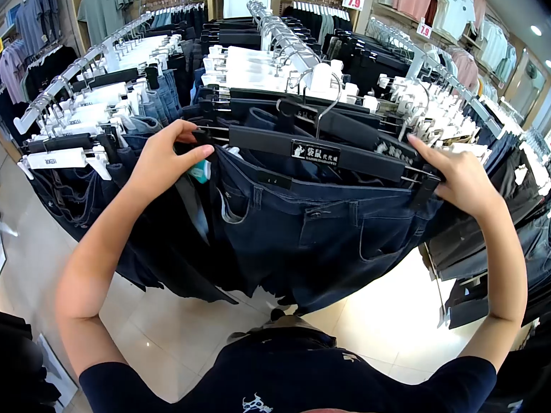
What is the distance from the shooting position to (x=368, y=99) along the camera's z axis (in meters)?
0.322

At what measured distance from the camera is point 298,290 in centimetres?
57.0

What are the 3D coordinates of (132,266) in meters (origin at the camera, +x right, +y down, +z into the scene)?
(-0.553, 0.245, 0.700)

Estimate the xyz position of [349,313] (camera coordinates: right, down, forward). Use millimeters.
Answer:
(500, 719, 1288)

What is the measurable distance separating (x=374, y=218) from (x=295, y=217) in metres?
0.123

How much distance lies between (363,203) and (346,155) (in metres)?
0.082

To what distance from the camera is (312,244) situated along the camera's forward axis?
1.351 ft

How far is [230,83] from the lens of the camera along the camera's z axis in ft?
1.204

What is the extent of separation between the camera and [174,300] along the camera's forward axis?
3.548 feet

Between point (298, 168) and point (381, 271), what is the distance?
10.85 inches

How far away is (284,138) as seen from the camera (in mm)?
251

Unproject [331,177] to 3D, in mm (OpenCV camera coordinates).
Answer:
(82, -42, 311)

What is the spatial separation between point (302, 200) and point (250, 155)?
0.366 feet

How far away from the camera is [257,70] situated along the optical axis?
373 mm

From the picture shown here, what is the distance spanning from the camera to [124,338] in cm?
103.6

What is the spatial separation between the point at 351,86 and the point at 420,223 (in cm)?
27.9

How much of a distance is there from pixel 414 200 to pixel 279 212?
20.1 centimetres

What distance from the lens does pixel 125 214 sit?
0.213 meters
